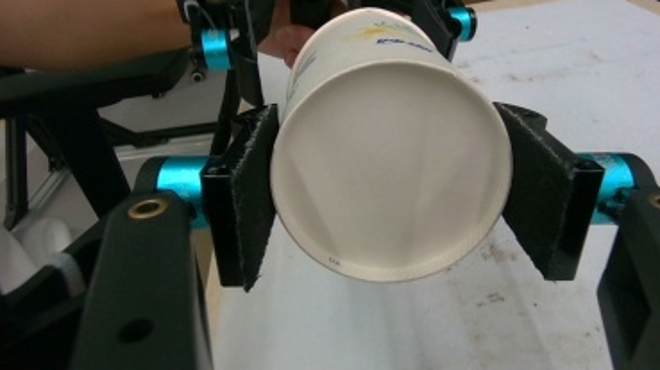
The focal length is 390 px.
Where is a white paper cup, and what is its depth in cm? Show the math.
Position in the image: (392, 168)
Edge pixels: (294, 237), (461, 75)
Size in pixels = √((461 - 294)² + (237 - 75)²) = 233 px
Actual size ≈ 5.3 cm
Distance = focal length × actual size / size in pixels = 390 × 5.3 / 233 = 8.9 cm
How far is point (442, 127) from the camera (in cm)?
8.7
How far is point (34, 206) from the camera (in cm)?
123.2
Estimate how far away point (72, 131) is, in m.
0.426
